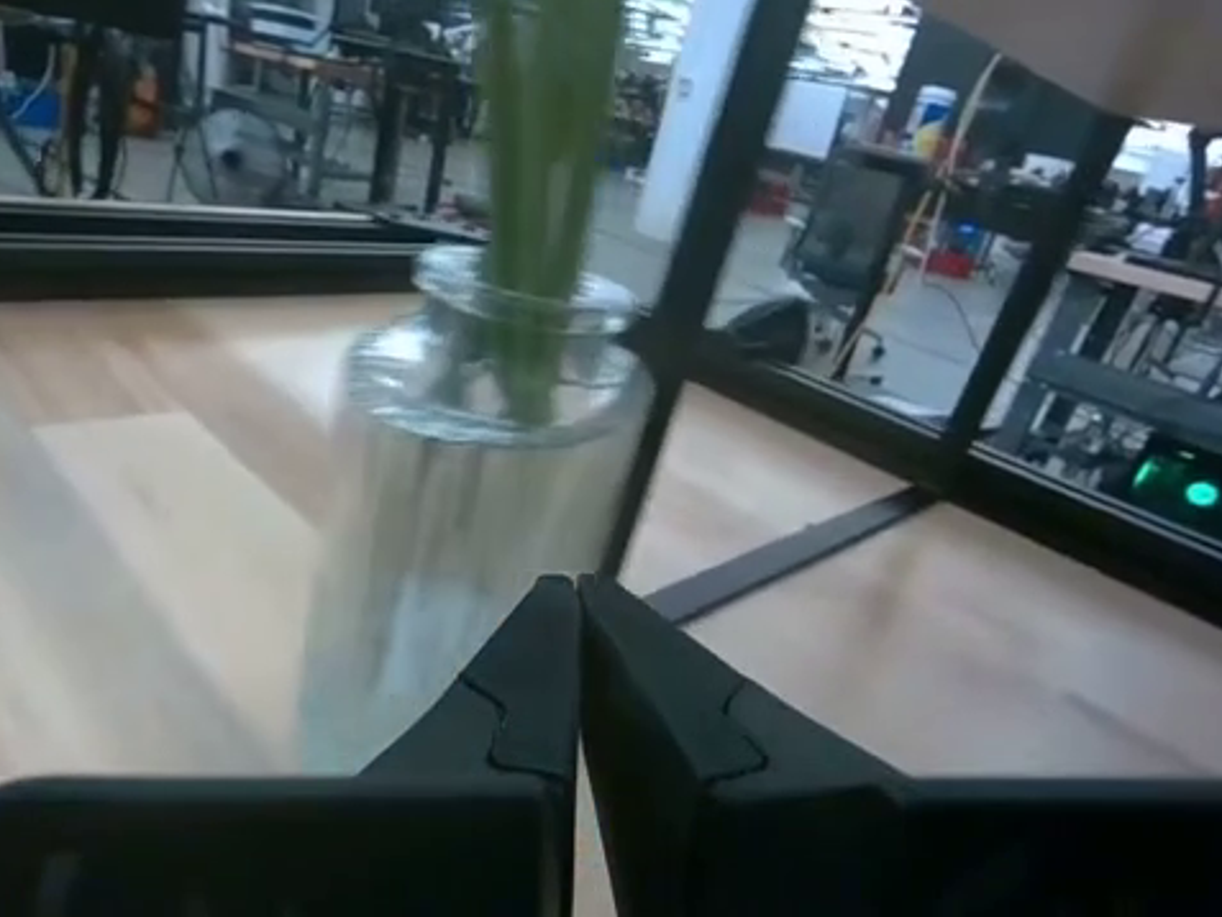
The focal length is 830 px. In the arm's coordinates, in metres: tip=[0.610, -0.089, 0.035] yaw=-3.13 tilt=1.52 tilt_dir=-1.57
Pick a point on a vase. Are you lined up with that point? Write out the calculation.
Vase: pixel (495, 405)
Spot straight below the gripper: (493, 860)
Offset right in the picture: about -0.015 m
Offset up in the picture: about 0.027 m
Picture right, in the arm's axes = (cos(yaw), sin(yaw)) = (cos(-3.13), sin(-3.13)) = (-1.000, -0.012)
Picture up, in the arm's axes = (-sin(yaw), cos(yaw)) = (0.012, -1.000)
Move = offset right * picture right + offset up * picture up = -0.015 * (-1.000, -0.012) + 0.027 * (0.012, -1.000) = (0.015, -0.027) m
Target = tip + move = (0.610, -0.089) + (0.015, -0.027) = (0.625, -0.116) m
Length of the move = sqrt(0.015^2 + (-0.027)^2) = 0.031 m
Lined up (within 0.02 m)? 0.031 >= 0.02, so no
